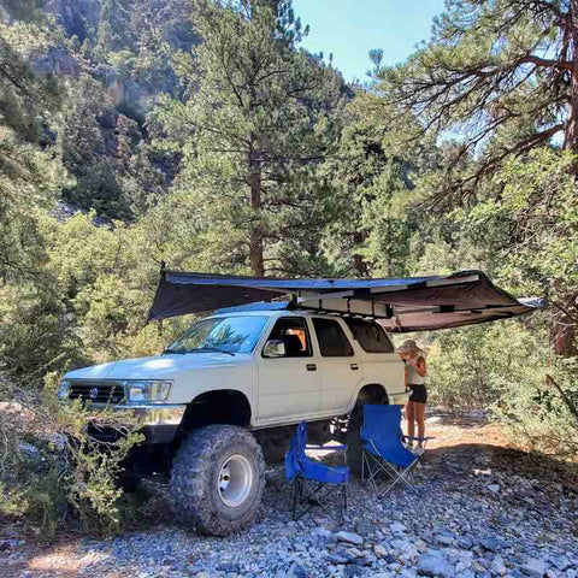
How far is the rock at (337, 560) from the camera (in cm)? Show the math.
Endpoints: (326, 559), (352, 560)
Real size ~ 21.0 cm
Apparent size = sqrt((352 - 326)**2 + (560 - 559)**2) = 26 px
Focal length ~ 490 px
Depth = focal length * real size / apparent size = 490 * 21.0 / 26 = 395.8 cm
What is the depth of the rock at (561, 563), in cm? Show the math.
Endpoints: (550, 562), (571, 562)
Real size ~ 18.4 cm
Apparent size = 571 - 550 = 21 px
Depth = focal length * real size / apparent size = 490 * 18.4 / 21 = 429.3 cm
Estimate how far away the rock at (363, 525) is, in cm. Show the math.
Endpoints: (363, 517), (363, 536)
Real size ~ 18.7 cm
Apparent size = 536 - 517 = 19 px
Depth = focal length * real size / apparent size = 490 * 18.7 / 19 = 482.3 cm
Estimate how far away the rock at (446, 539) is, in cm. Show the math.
Endpoints: (435, 538), (454, 541)
Real size ~ 18.7 cm
Apparent size = sqrt((454 - 435)**2 + (541 - 538)**2) = 19 px
Depth = focal length * real size / apparent size = 490 * 18.7 / 19 = 482.3 cm
